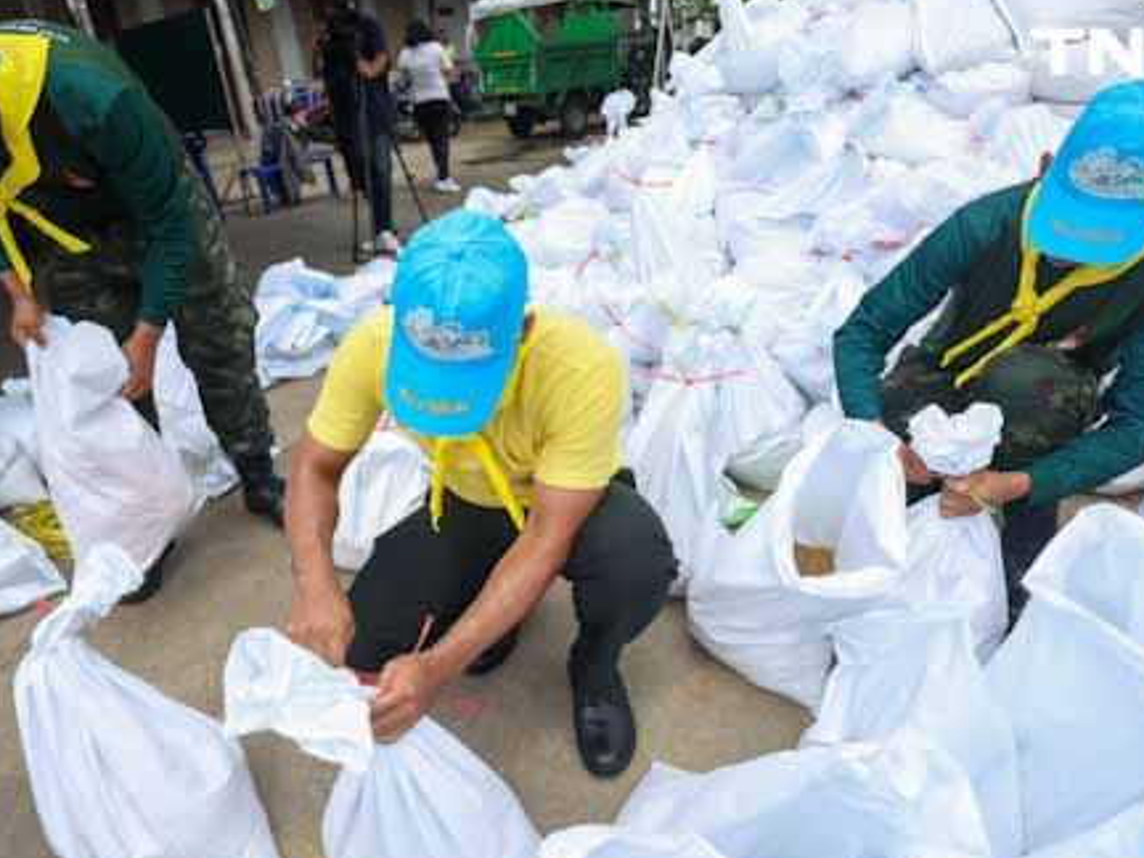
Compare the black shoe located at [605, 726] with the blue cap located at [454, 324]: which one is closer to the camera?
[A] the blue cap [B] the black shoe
[A]
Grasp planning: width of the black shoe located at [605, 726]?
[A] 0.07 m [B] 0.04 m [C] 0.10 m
[C]
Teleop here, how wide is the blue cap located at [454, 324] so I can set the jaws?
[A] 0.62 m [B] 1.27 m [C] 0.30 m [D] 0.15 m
[D]
